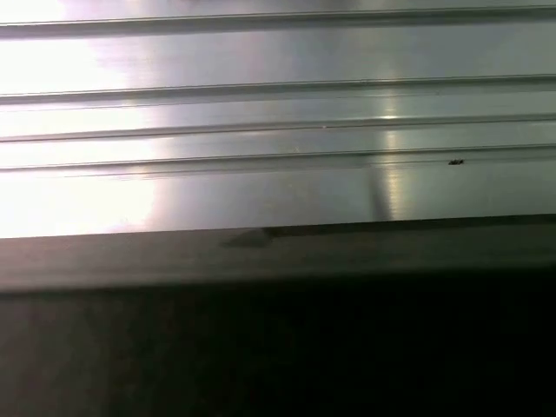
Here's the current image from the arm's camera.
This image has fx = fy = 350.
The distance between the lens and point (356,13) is 19.0cm.
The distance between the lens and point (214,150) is 19.9cm.
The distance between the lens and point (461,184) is 20.9cm.
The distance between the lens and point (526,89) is 19.2cm.
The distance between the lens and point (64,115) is 18.9cm.
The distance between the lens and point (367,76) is 19.0cm.
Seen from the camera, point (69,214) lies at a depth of 20.6cm.
